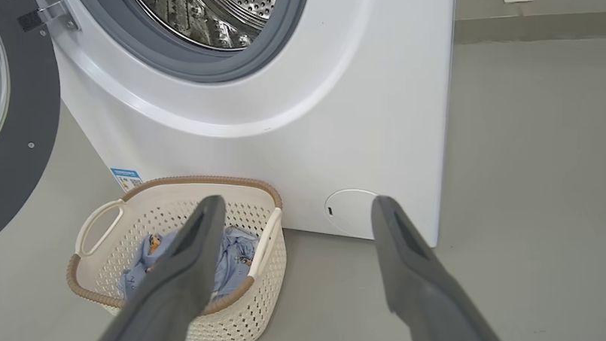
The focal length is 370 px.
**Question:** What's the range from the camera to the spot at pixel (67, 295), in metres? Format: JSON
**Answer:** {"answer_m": 0.622}

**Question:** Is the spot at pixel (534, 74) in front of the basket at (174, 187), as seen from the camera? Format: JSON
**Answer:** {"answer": false}

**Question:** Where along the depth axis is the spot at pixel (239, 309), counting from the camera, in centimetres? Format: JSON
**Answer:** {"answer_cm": 41.6}

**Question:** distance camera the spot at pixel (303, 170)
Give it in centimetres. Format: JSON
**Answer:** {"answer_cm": 50.8}

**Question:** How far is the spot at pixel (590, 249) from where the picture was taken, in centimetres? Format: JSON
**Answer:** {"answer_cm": 51.4}

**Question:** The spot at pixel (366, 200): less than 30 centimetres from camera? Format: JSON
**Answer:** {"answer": false}

